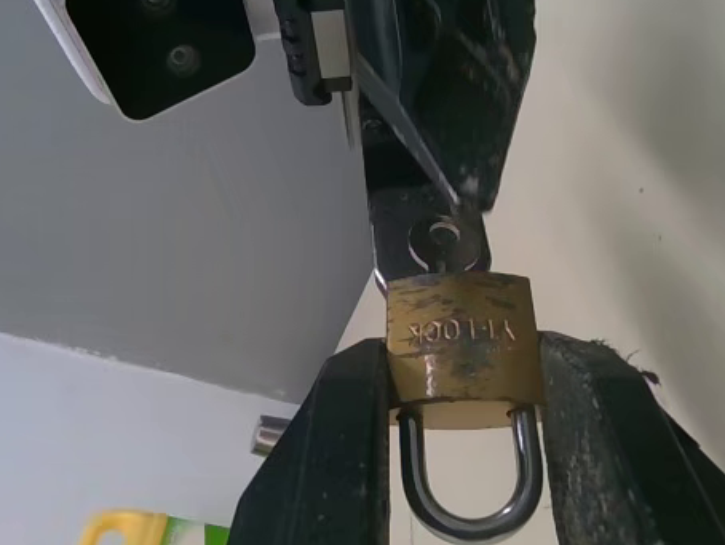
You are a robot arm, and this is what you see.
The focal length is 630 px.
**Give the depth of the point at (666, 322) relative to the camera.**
approximately 21.0 centimeters

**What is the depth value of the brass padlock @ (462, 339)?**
approximately 9.0 centimeters

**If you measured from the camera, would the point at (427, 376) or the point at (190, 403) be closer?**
the point at (427, 376)

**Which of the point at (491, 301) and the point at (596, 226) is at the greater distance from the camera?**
the point at (596, 226)

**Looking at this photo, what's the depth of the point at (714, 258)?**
approximately 19.8 centimeters

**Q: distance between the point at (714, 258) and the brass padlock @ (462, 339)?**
approximately 14.9 centimeters

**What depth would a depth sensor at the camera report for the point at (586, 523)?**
approximately 7.2 centimeters

